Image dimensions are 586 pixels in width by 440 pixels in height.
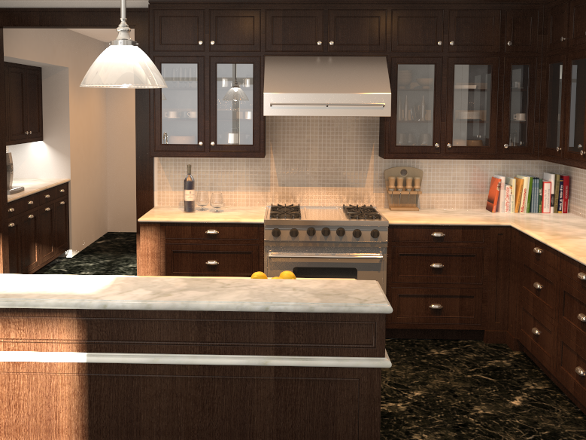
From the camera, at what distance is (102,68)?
2.26 meters

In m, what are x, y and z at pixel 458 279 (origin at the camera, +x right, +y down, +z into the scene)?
(1.22, 0.43, 5.03)

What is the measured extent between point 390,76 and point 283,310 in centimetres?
326

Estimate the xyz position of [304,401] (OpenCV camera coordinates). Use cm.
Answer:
(4, 61, 231)

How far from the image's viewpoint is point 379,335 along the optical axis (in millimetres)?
2267

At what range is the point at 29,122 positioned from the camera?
22.9 ft

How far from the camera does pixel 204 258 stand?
5.00 meters

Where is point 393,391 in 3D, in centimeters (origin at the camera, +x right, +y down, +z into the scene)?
(62, 104, 423)

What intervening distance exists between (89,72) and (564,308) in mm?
3137

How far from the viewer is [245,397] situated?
231 cm

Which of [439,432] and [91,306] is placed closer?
[91,306]

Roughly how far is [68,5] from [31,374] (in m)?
3.85

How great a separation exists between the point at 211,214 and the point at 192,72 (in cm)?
111

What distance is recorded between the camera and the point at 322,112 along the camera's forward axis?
4819 millimetres

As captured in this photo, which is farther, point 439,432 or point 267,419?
point 439,432

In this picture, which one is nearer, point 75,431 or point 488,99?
point 75,431

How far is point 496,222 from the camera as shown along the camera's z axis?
16.2 ft

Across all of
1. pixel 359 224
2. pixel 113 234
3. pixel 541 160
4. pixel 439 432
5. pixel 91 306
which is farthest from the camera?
pixel 113 234

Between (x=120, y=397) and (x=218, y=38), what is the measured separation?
11.0 feet

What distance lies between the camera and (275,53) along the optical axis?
5.03 m

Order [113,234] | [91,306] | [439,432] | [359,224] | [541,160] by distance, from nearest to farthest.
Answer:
[91,306] < [439,432] < [359,224] < [541,160] < [113,234]

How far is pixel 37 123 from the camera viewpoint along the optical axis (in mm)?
7203

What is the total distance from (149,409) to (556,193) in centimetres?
408
